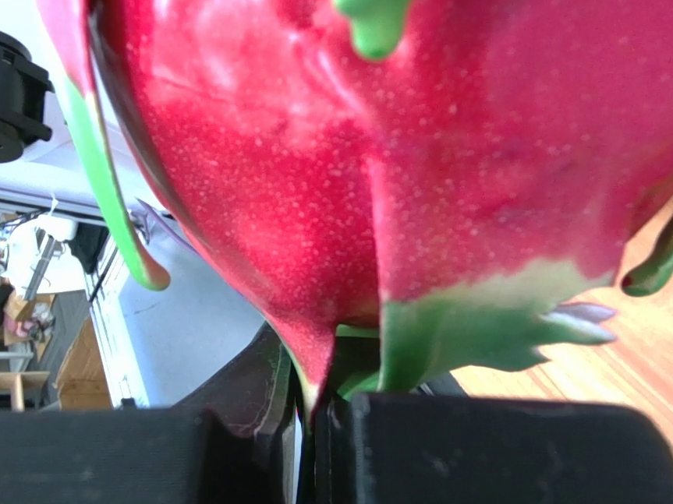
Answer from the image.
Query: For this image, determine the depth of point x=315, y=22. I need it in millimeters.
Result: 58 mm
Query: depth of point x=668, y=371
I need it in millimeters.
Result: 366 mm
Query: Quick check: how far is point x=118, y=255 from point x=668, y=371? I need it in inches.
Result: 39.2 in
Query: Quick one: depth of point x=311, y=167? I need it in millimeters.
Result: 67 mm
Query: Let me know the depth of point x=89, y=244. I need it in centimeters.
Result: 115.6 cm
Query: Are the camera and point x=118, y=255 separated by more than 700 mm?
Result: yes
